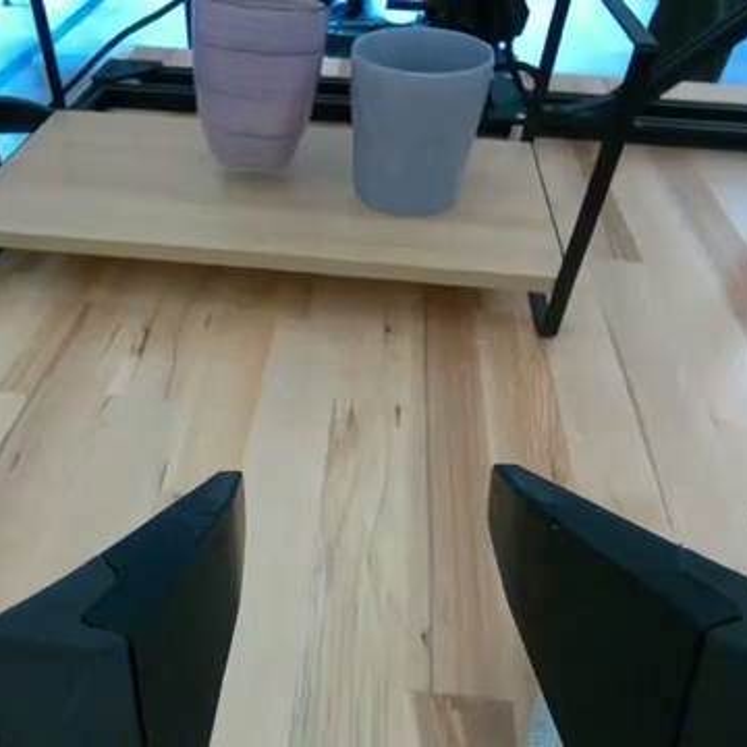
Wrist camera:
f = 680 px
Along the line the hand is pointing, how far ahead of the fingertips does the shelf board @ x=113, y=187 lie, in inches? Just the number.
15.7
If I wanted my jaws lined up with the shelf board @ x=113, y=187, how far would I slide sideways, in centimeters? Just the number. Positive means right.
-14.6
